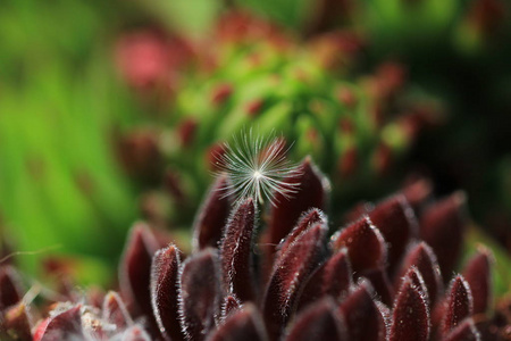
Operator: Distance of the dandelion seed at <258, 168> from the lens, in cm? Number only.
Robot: 18.0
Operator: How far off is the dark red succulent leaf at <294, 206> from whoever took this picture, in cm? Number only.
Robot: 17.1
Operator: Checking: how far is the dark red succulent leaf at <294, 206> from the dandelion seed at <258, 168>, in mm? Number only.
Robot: 12
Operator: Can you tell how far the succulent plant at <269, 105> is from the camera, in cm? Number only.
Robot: 20.4
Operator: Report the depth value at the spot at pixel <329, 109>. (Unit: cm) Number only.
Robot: 20.6
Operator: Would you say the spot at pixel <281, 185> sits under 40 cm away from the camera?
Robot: yes
